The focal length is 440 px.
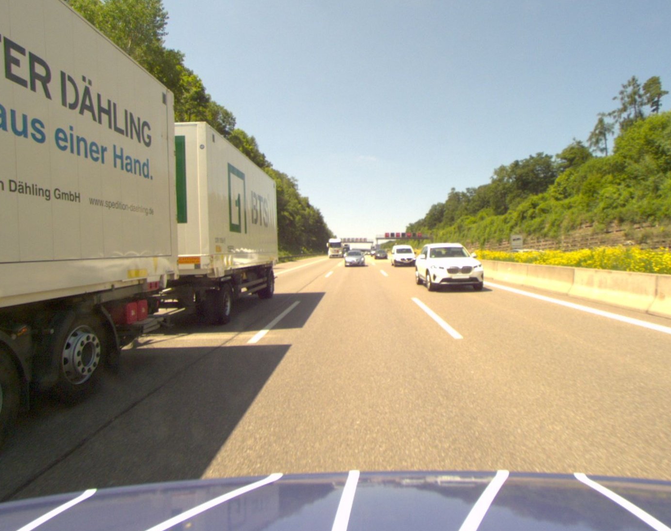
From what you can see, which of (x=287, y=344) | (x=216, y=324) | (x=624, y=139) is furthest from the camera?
(x=624, y=139)

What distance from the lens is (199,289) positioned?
964 centimetres

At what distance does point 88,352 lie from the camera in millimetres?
4666

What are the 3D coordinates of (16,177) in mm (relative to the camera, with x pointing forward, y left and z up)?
(3718, 2609, 726)

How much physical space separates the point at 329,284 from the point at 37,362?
54.8 ft

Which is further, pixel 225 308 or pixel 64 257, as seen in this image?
pixel 225 308

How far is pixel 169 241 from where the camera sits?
6654 mm

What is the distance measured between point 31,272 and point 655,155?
6099cm

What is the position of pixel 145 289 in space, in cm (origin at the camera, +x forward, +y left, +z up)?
(589, 246, -30)

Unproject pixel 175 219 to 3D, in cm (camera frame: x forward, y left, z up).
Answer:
(690, 245, 72)

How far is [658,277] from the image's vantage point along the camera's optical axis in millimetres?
9755

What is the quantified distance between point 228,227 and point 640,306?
9082 millimetres

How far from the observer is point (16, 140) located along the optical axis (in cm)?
374

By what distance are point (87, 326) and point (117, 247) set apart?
94 cm

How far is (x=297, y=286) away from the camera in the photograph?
788 inches

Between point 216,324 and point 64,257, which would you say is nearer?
point 64,257

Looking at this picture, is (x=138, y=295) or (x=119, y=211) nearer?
(x=119, y=211)

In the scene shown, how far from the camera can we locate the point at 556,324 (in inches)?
351

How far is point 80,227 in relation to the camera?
4569 mm

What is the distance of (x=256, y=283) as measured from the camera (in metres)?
14.3

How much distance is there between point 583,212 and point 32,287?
64.8 m

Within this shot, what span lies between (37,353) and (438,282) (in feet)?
43.4

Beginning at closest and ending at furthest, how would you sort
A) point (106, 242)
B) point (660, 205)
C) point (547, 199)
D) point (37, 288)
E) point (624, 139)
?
point (37, 288) < point (106, 242) < point (660, 205) < point (624, 139) < point (547, 199)
